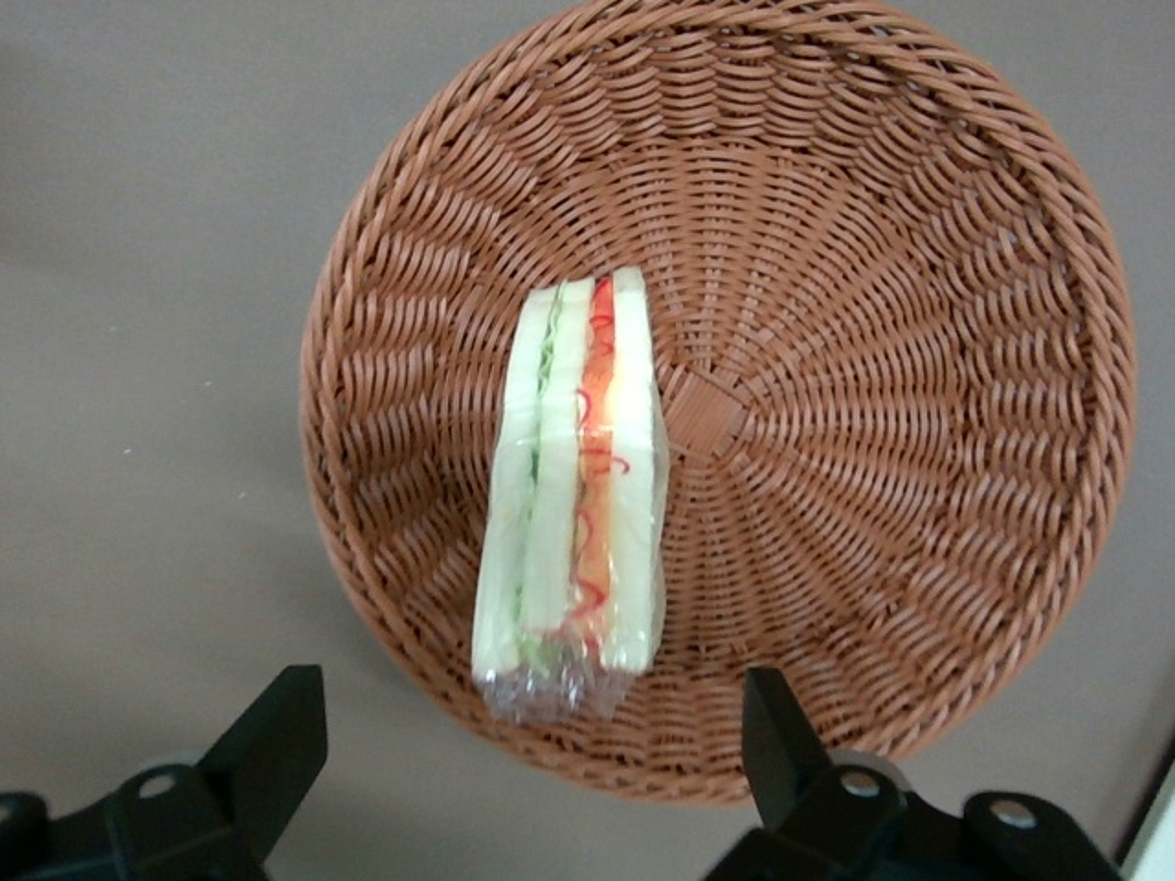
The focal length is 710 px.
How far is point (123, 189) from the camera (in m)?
0.295
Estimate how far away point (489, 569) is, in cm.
20.2
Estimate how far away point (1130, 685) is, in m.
0.323
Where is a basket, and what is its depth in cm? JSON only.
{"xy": [884, 366], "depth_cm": 28.1}
